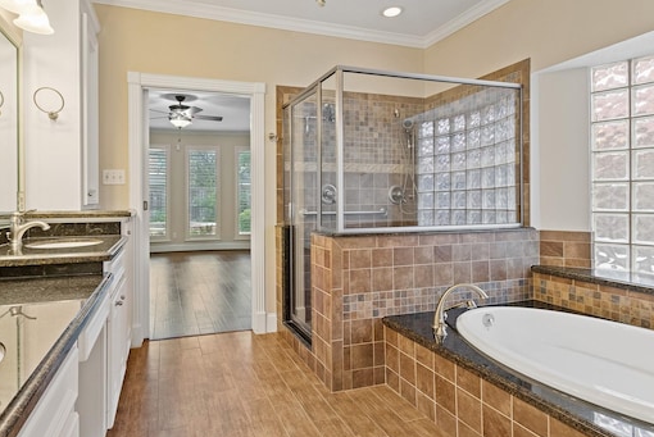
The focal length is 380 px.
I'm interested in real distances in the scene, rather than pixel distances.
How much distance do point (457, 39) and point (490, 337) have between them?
99.0 inches

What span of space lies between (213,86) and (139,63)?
0.57 m

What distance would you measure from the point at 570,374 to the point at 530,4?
239 cm

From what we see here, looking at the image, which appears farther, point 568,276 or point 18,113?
point 568,276

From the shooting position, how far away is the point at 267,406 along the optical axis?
6.76 ft

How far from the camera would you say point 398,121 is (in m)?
3.16

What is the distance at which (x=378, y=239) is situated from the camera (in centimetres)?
232

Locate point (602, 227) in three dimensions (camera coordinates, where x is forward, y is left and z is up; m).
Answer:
(2.63, -1.76, -0.05)

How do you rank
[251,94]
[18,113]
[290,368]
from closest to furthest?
1. [18,113]
2. [290,368]
3. [251,94]

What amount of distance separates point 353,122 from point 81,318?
209cm

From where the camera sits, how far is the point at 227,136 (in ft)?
25.4

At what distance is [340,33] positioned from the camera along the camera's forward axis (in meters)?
3.40

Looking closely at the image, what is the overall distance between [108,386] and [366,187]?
193 cm

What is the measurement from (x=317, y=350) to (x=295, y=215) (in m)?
1.07

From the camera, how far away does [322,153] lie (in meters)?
2.60

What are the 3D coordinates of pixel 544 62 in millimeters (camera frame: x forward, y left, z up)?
(2677, -1438, 1048)

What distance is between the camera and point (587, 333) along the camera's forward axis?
2213mm

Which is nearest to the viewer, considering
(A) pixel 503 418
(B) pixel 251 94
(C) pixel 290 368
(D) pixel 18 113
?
(A) pixel 503 418

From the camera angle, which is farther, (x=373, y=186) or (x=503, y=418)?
(x=373, y=186)

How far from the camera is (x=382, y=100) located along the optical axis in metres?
2.99

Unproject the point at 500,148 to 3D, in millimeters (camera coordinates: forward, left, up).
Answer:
(2912, -1255, 519)

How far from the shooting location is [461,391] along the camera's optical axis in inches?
70.9

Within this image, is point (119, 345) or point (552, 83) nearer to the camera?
point (119, 345)
